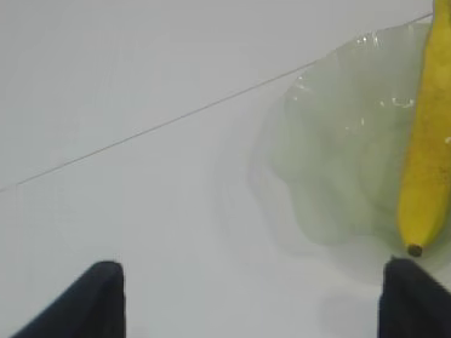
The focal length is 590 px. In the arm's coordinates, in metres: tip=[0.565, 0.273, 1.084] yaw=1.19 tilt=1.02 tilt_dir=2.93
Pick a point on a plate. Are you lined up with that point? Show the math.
Plate: at (336, 154)
Where the gripper would land if lowered straight down: below the image
Gap right in the image: about -0.004 m
Gap up in the image: about 0.246 m
Image right, in the arm's axes = (cos(yaw), sin(yaw)) = (cos(1.19), sin(1.19)) = (0.372, 0.928)
Image up, in the arm's axes = (-sin(yaw), cos(yaw)) = (-0.928, 0.372)
Move = gap right * image right + gap up * image up = -0.004 * (0.372, 0.928) + 0.246 * (-0.928, 0.372) = (-0.230, 0.088) m
New position = tip + move = (0.565, 0.273) + (-0.230, 0.088) = (0.335, 0.361) m
Distance to move = sqrt((-0.230)^2 + 0.088^2) = 0.246 m
Lined up (within 0.02 m)? 0.246 >= 0.02, so no
